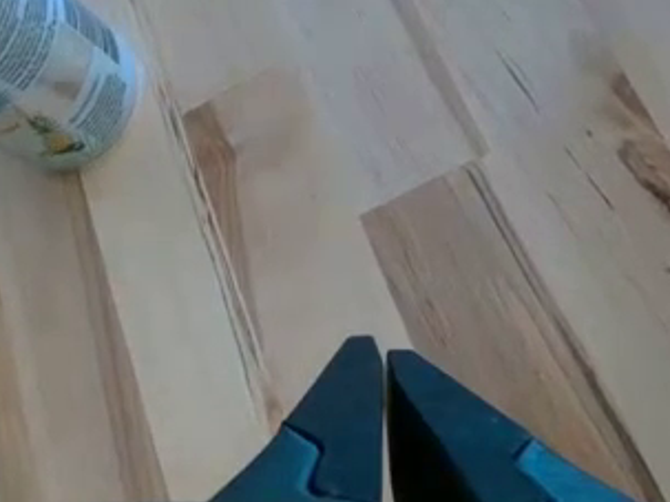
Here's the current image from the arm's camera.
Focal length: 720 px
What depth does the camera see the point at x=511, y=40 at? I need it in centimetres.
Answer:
About 22.2 centimetres.
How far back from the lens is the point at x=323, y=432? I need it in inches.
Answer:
The depth is 3.0 inches.
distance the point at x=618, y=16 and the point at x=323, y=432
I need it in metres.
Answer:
Best guess: 0.185 metres.
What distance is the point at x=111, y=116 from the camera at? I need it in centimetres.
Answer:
Somewhere near 25.0 centimetres.
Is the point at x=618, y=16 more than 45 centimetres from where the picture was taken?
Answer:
No
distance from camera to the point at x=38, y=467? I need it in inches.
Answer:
Maybe 9.4 inches.
